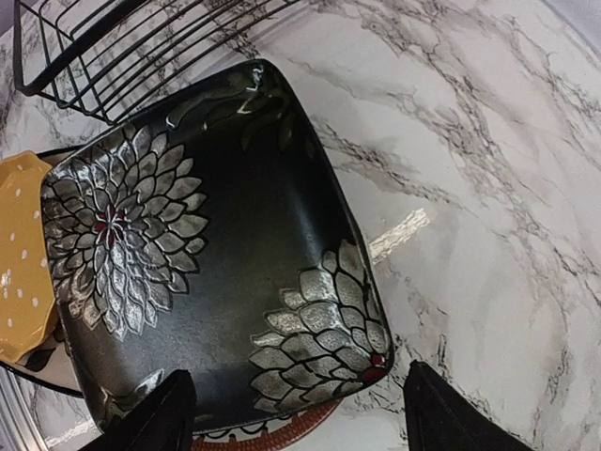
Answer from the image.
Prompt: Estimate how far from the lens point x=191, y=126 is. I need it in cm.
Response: About 18.8 centimeters.

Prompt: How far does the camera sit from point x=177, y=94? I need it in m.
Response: About 0.181 meters.

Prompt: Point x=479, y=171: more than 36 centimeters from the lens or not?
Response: No.

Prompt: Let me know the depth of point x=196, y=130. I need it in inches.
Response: About 7.4 inches.

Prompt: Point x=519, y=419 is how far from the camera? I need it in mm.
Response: About 158 millimeters.

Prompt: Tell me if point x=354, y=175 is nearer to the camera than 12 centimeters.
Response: No.

